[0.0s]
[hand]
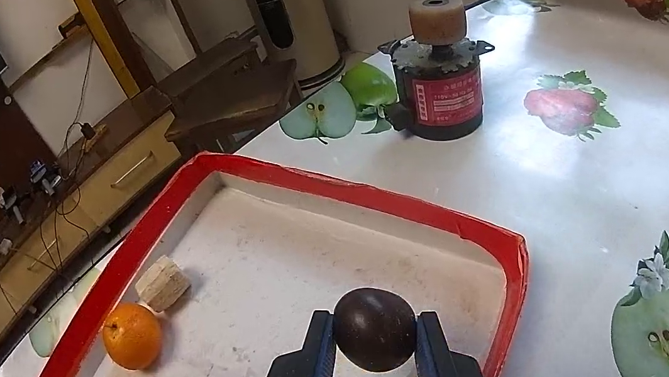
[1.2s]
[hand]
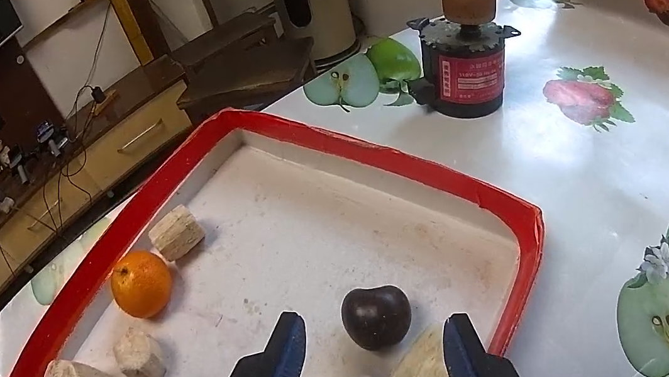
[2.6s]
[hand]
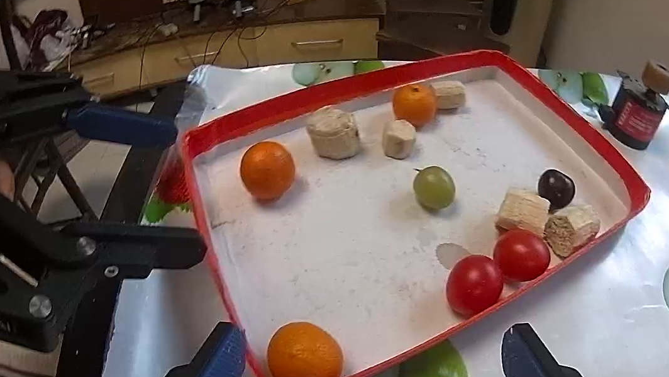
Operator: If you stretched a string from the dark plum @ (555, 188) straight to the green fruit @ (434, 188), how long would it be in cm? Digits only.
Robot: 8.8
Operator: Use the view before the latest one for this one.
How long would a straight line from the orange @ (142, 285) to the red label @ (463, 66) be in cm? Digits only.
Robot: 22.3
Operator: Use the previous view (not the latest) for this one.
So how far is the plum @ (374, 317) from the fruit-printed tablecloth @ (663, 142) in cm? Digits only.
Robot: 23.5
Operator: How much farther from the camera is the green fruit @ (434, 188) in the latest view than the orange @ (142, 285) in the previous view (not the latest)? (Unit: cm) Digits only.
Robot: 7.2
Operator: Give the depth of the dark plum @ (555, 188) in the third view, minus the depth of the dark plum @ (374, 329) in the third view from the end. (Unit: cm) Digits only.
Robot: 13.6
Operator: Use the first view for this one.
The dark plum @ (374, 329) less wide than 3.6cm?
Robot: yes
